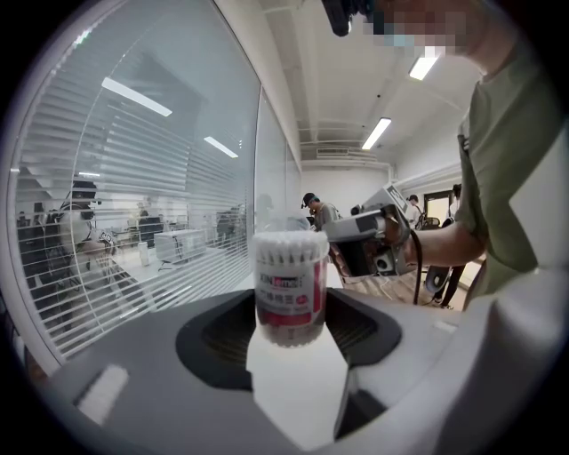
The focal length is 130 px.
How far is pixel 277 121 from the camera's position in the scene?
142.1 centimetres

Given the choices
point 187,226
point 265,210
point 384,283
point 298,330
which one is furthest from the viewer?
point 384,283

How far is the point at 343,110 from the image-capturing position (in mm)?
2093

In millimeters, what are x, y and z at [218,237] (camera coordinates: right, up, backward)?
(-325, -56, -603)

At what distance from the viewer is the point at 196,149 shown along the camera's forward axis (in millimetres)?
436

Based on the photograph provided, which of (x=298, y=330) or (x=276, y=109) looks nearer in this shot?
(x=298, y=330)

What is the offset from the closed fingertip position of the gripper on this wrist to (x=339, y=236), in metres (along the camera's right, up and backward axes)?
(0.055, 0.041, -0.042)

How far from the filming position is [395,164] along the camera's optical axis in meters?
2.973

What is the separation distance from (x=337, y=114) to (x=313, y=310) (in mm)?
3412

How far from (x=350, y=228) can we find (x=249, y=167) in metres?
0.876

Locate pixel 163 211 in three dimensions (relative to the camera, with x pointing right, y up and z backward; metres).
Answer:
(-0.388, 0.045, -0.335)

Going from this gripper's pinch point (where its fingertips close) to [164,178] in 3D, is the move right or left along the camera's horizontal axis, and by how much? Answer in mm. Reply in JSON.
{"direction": "left", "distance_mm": 395}

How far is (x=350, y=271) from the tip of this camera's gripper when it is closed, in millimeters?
130

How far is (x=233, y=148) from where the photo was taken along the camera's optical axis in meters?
0.666

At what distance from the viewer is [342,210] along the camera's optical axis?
372.3 cm

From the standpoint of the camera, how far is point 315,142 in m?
3.028

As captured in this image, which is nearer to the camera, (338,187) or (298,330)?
(298,330)

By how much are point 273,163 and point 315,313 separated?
1.450 metres

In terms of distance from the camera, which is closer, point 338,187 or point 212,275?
point 212,275

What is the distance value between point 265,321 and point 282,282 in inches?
1.42

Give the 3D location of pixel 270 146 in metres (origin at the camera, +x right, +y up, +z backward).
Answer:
(-0.152, 0.805, -1.224)

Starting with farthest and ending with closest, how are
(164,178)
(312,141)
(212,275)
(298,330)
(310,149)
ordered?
1. (310,149)
2. (312,141)
3. (212,275)
4. (164,178)
5. (298,330)

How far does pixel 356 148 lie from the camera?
3118 millimetres

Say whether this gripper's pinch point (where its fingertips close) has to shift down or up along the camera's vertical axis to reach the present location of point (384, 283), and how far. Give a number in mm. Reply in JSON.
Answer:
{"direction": "down", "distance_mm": 897}

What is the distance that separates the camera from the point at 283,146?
1.707 meters

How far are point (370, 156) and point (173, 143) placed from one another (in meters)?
4.202

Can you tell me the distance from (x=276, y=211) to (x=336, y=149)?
2748mm
